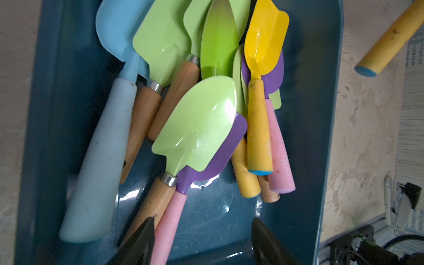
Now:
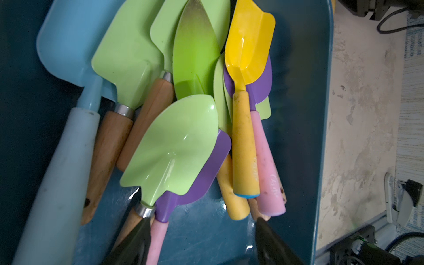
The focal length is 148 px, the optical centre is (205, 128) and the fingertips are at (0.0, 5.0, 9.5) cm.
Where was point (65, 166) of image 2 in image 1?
[113, 125]
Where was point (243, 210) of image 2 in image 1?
[255, 188]
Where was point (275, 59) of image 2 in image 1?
[287, 54]
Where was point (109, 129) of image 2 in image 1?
[143, 102]
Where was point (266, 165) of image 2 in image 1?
[278, 147]
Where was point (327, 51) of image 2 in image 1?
[337, 46]
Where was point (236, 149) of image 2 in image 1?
[252, 130]
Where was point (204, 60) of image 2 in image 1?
[225, 49]
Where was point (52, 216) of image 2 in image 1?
[103, 164]
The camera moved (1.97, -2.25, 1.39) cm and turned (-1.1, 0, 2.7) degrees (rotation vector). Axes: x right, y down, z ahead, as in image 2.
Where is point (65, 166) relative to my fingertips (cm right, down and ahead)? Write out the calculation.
Same point in image 1: (113, 125)
Lens distortion: small
Corrected for the turn = (113, 125) rotated by (1.1, 0, -2.7) degrees = (113, 126)
Shift in x = 113 − 65 = 48 px
Pixels from centre = 113 − 205 = -92 px
Depth = (focal length × move right − pixels from centre × move ahead) / shift = (148 × 1.97 − (-92) × 1.39) / 48 = (291.56 − (-127.88)) / 48 = 419.44 / 48 = 8.7 cm
Right of the camera = (x − centre x) × depth / focal length = (65 − 205) × 8.7 / 148 = -8.2 cm
Down from the camera = (y − centre y) × depth / focal length = (166 − 128) × 8.7 / 148 = 2.2 cm
Offset = (right, down, depth) − fingertips = (-8.2, 2.2, 8.7) − (0.0, 5.0, 9.5) = (-8.2, -2.8, -0.8) cm
Would the fingertips close on that exact spot? no
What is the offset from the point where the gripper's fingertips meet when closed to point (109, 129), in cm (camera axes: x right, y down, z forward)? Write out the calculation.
Same point in image 1: (143, 102)
Lens distortion: small
Corrected for the turn = (143, 102) rotated by (1.1, 0, -2.7) degrees = (142, 102)
Shift in x = 142 − 109 = 33 px
Pixels from centre = 142 − 205 = -63 px
Depth = (focal length × move right − pixels from centre × move ahead) / shift = (148 × 1.97 − (-63) × 1.39) / 33 = (291.56 − (-87.57)) / 33 = 379.13 / 33 = 11.5 cm
Right of the camera = (x − centre x) × depth / focal length = (109 − 205) × 11.5 / 148 = -7.5 cm
Down from the camera = (y − centre y) × depth / focal length = (129 − 128) × 11.5 / 148 = 0.1 cm
Offset = (right, down, depth) − fingertips = (-7.5, 0.1, 11.5) − (0.0, 5.0, 9.5) = (-7.5, -4.9, 2.0) cm
Would the fingertips close on that exact spot? no
